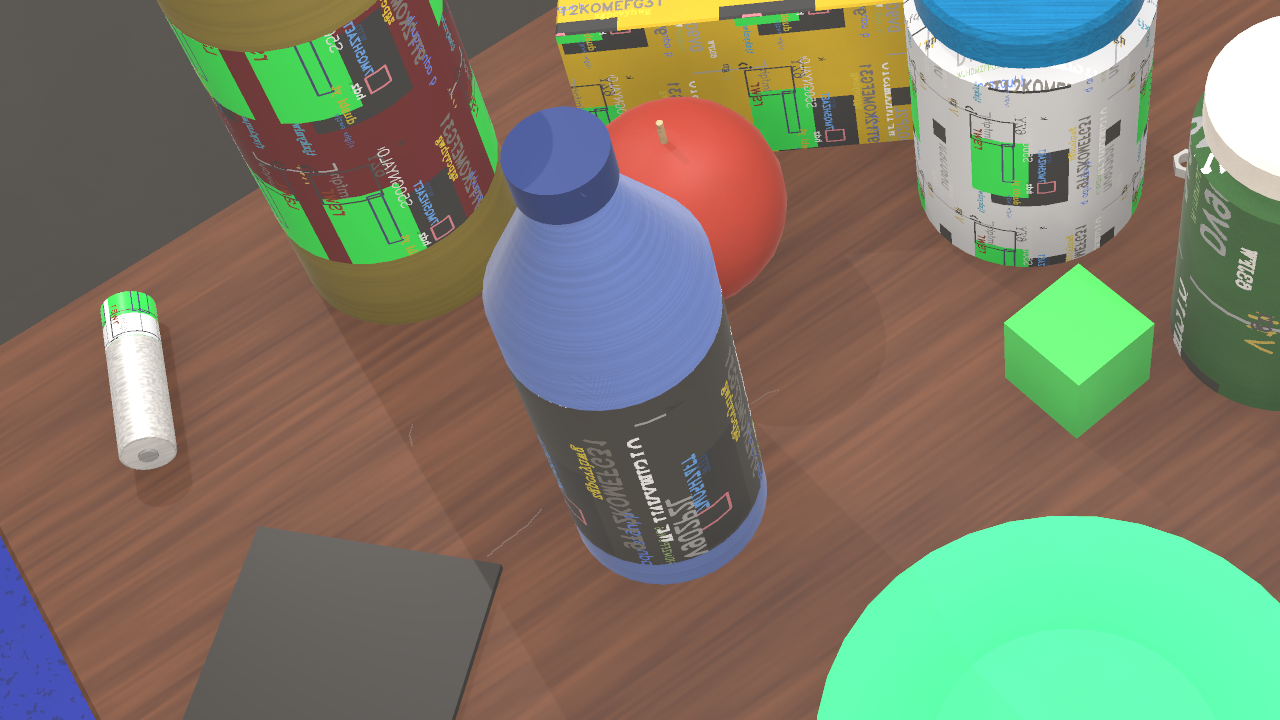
Question: Let's figure out how wide the battery is.
Answer: 0.8 inches

Question: check: width of the cube at column 1078, row 350 < 3 inches? Yes or no?
Answer: yes

Question: distance from camera to the bottle at column 623, row 355?
Answer: 20.8 inches

Question: What's the depth of the cube at column 1078, row 350 in this frame?
Answer: 24.5 inches

Question: Give your best guess for how wide the bottle at column 623, row 355 is.
Answer: 2.6 inches

Question: In this picture, how far from the camera is the battery?
Answer: 27.6 inches

